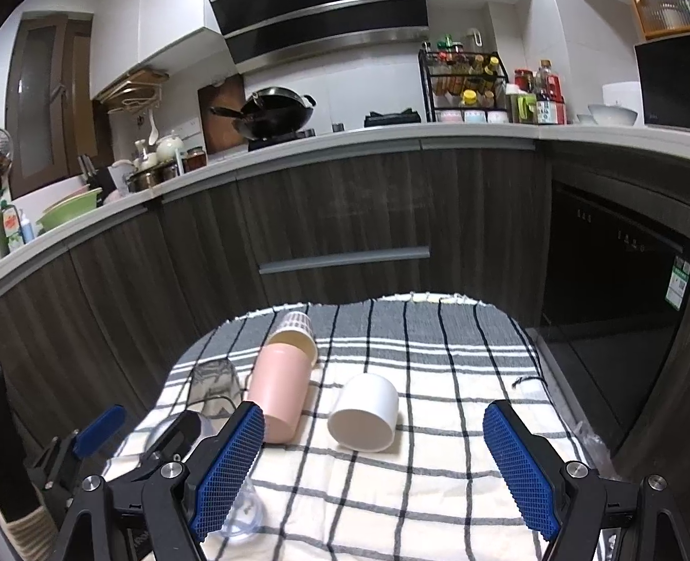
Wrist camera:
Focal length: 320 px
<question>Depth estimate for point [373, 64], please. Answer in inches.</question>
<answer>48.4 in.</answer>
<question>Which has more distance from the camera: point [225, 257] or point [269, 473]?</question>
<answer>Point [225, 257].</answer>
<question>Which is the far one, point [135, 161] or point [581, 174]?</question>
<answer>Point [135, 161].</answer>
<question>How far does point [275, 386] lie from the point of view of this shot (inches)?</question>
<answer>13.2 in.</answer>
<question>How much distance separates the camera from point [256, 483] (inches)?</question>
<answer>10.8 in.</answer>
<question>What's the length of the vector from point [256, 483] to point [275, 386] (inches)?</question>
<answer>4.4 in.</answer>
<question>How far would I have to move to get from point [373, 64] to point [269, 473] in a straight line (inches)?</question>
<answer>61.1 in.</answer>
